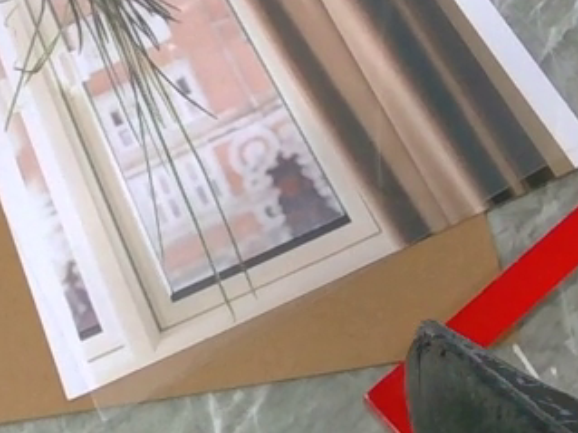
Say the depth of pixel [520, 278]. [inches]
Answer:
14.6
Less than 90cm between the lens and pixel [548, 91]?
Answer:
yep
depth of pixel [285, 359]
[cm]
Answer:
38.4
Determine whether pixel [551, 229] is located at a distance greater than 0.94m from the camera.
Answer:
nope
